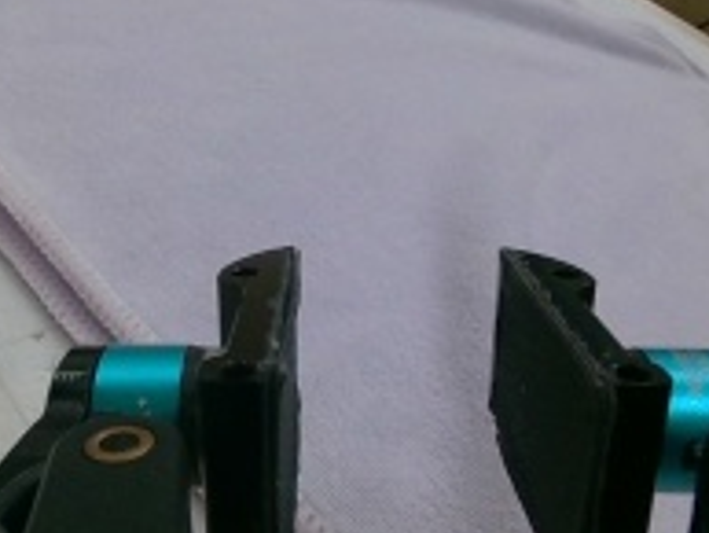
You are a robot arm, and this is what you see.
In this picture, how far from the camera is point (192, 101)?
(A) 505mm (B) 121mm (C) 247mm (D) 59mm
(C) 247mm
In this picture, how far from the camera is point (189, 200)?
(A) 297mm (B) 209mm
(B) 209mm
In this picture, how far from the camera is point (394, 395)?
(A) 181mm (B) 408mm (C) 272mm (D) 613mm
(A) 181mm
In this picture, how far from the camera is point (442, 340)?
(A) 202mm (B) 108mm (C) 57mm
(A) 202mm
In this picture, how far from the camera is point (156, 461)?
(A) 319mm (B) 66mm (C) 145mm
(B) 66mm
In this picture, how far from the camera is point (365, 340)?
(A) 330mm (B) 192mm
(B) 192mm
